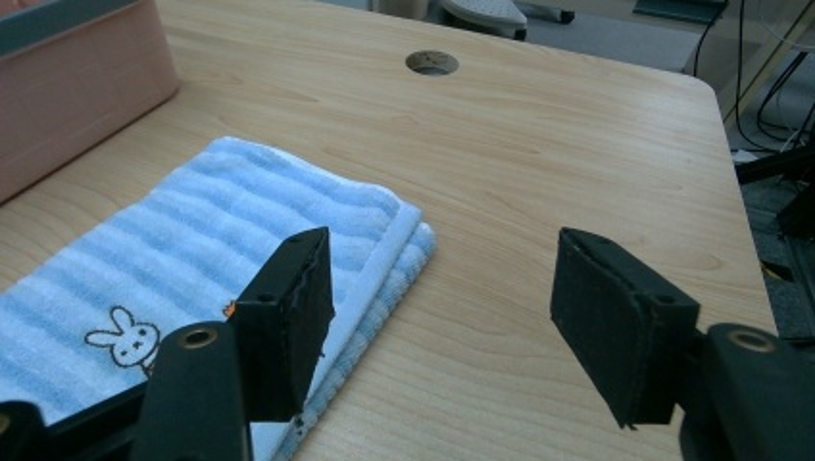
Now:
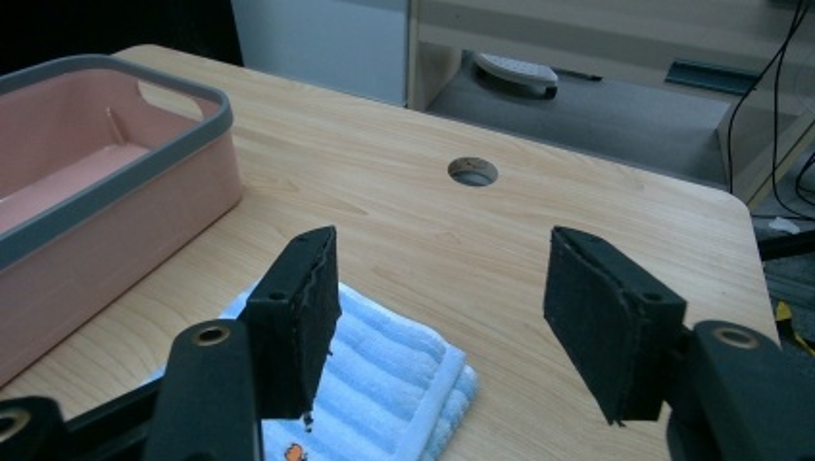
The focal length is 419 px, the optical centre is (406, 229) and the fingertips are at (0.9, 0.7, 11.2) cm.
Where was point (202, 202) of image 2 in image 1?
[130, 84]
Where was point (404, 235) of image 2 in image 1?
[358, 119]
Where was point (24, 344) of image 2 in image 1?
out of view
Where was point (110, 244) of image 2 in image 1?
[12, 112]
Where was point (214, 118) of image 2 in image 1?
out of view
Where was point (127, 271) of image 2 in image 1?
[42, 152]
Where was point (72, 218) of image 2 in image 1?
out of view
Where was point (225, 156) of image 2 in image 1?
[153, 30]
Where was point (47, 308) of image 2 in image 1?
out of view
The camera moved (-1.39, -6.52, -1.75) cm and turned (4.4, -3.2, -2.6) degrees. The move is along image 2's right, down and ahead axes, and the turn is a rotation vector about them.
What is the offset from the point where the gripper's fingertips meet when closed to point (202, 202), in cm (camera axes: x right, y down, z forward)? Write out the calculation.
Same point in image 1: (130, 84)
Lens distortion: small
Corrected for the turn = (130, 84) rotated by (-4.4, 3.2, 2.6) degrees = (174, 112)
Shift in y = 112 - 202 = -90 px
Pixels from centre = 112 - 229 = -117 px
Depth = (focal length * move down - pixels from centre * move ahead) / shift = (419 * (-6.52) - (-117) * (-1.75)) / (-90) = (-2731.88 - 204.75) / (-90) = -2936.63 / (-90) = 32.6 cm
Right of the camera = (x - centre x) * depth / focal length = (202 - 406) * 32.6 / 419 = -15.9 cm
Down from the camera = (y - centre y) * depth / focal length = (202 - 229) * 32.6 / 419 = -2.1 cm
Offset = (right, down, depth) - fingertips = (-15.9, -2.1, 32.6) - (0.9, 0.7, 11.2) = (-16.8, -2.8, 21.4) cm
Between the fingers? no
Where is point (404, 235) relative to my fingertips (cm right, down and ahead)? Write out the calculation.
Same point in image 1: (358, 119)
Lens distortion: small
Corrected for the turn = (358, 119) rotated by (-4.4, 3.2, 2.6) degrees = (386, 152)
Shift in y = 152 - 235 = -83 px
Pixels from centre = 152 - 229 = -77 px
Depth = (focal length * move down - pixels from centre * move ahead) / shift = (419 * (-6.52) - (-77) * (-1.75)) / (-83) = (-2731.88 - 134.75) / (-83) = -2866.63 / (-83) = 34.5 cm
Right of the camera = (x - centre x) * depth / focal length = (404 - 406) * 34.5 / 419 = -0.2 cm
Down from the camera = (y - centre y) * depth / focal length = (235 - 229) * 34.5 / 419 = 0.5 cm
Offset = (right, down, depth) - fingertips = (-0.2, 0.5, 34.5) - (0.9, 0.7, 11.2) = (-1.1, -0.2, 23.3) cm
Between the fingers? no
